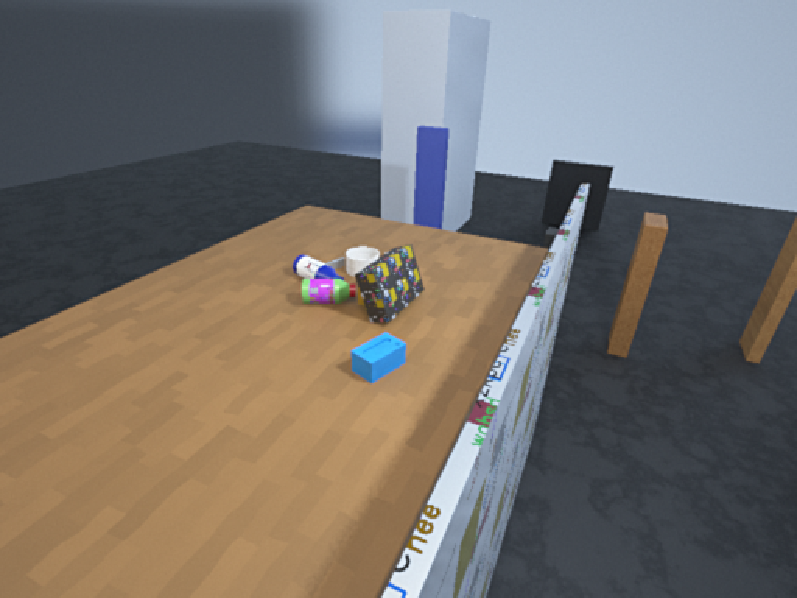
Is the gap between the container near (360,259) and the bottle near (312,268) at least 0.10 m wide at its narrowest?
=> no
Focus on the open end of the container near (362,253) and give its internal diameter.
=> 0.08 m
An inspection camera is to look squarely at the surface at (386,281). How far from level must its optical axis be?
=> 21 deg
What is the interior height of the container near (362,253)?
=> 0.04 m
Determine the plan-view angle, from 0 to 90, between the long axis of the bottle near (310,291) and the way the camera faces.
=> 85 deg
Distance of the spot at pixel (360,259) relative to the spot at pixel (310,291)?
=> 0.25 m
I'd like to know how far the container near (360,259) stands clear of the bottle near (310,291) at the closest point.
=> 0.11 m
